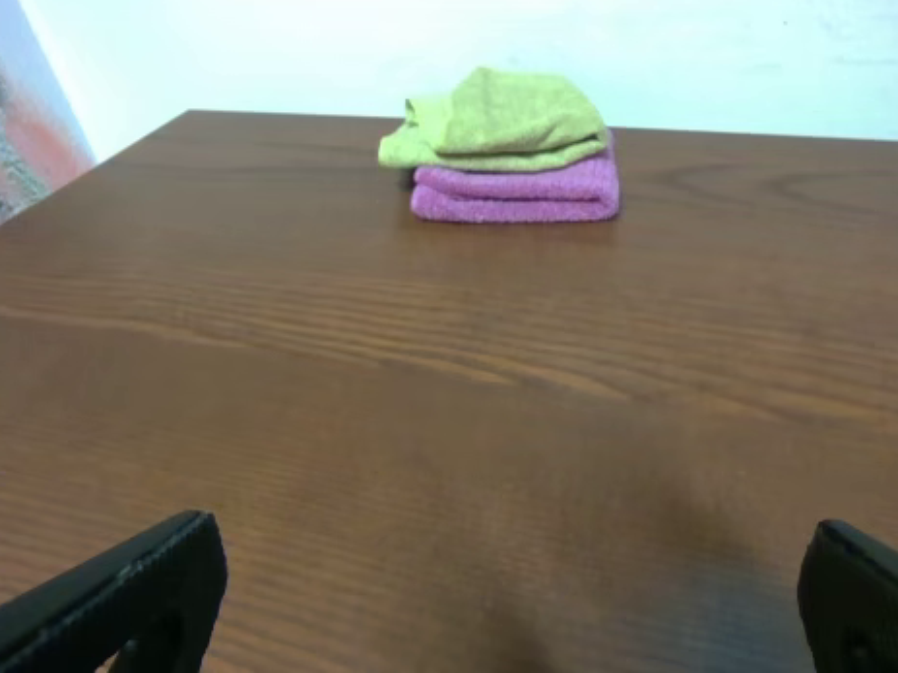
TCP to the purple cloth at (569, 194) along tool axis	36.6 centimetres
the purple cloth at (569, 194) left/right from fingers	4.4 centimetres to the right
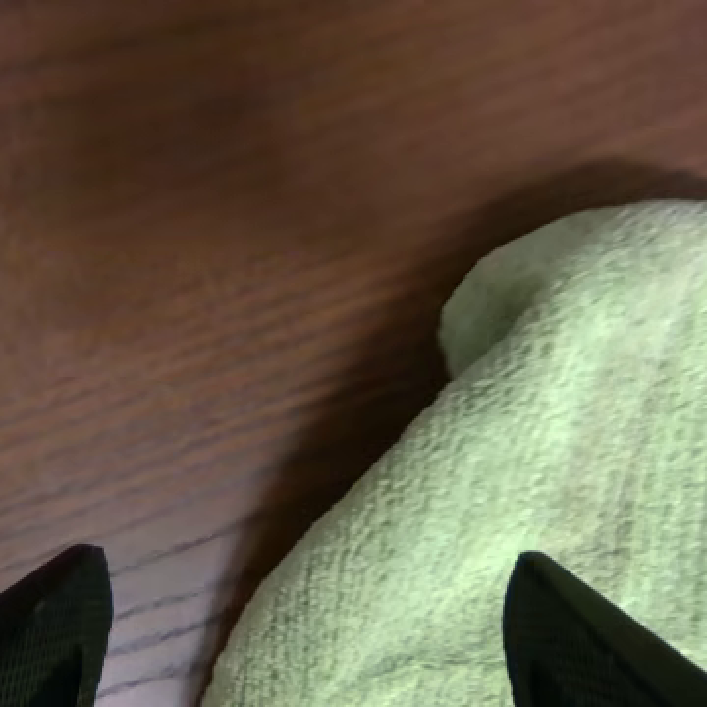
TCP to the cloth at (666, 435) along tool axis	9.8 centimetres
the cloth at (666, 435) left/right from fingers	11.5 centimetres to the right
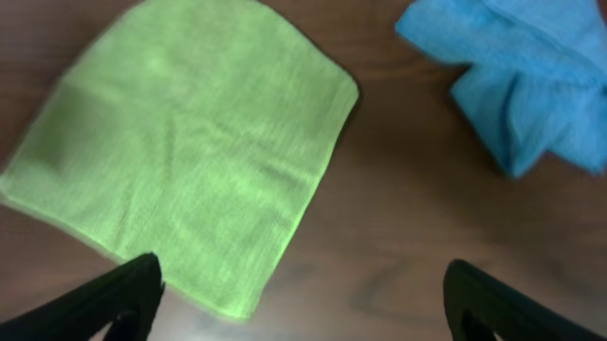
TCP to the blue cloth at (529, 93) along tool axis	21.2 centimetres
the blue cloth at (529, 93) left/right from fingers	20.8 centimetres to the right
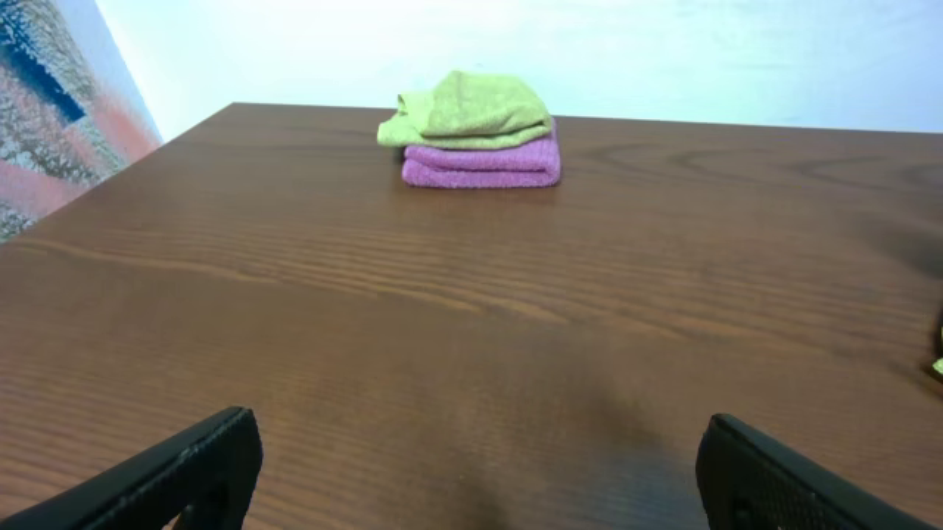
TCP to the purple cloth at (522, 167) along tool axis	36.6 centimetres
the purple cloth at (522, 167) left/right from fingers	4.4 centimetres to the right
